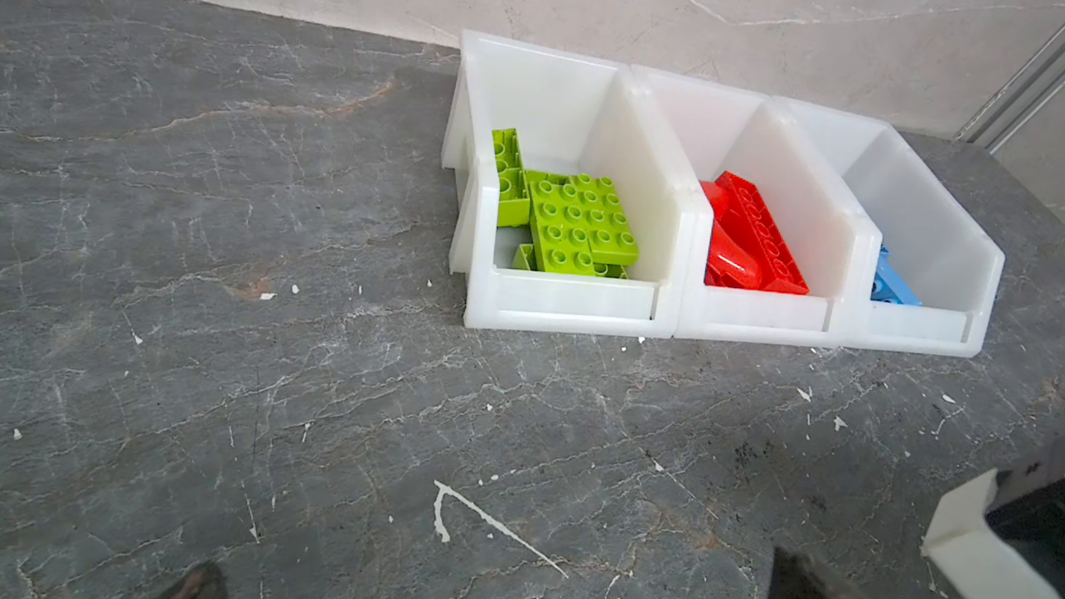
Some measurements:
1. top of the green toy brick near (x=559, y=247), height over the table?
about 43 mm
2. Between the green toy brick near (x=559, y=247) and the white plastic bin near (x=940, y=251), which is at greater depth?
the white plastic bin
